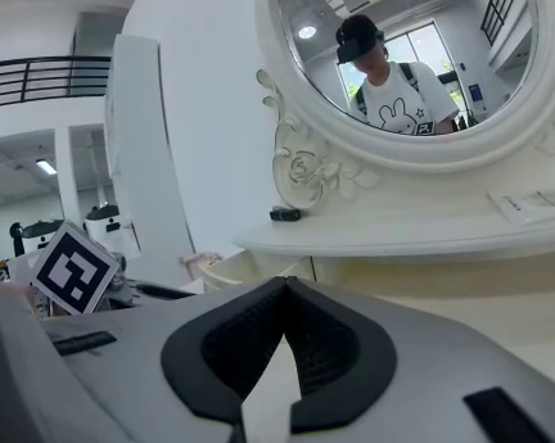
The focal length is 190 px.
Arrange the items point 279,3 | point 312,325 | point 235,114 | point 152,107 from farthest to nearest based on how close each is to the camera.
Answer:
point 152,107
point 235,114
point 279,3
point 312,325

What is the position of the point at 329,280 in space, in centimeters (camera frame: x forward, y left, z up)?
(27.9, -7.4, -8.7)

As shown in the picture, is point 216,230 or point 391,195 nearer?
point 391,195

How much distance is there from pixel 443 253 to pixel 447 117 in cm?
18.6

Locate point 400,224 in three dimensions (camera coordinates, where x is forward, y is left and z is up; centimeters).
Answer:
(22.7, -15.7, -0.9)

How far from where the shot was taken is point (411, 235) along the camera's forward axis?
183 millimetres

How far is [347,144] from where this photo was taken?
0.869ft

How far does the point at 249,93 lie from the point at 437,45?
0.39 m

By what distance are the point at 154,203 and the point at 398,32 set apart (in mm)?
1023

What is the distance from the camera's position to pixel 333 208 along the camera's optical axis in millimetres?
337

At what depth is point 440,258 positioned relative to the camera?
0.23 metres

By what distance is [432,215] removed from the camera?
0.22 meters

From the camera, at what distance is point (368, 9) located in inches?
6.92

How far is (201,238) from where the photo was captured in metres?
0.87

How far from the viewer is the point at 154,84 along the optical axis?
0.75 metres

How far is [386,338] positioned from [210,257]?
0.82 meters

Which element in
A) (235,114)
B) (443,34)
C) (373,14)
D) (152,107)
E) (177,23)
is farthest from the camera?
(152,107)

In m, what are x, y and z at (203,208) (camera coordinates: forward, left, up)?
(0.760, 0.297, 0.045)

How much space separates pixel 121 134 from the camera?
0.69m

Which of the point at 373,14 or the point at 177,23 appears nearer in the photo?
the point at 373,14

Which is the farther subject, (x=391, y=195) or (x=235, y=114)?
(x=235, y=114)

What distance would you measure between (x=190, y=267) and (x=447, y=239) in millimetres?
968

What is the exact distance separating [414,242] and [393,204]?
116 mm
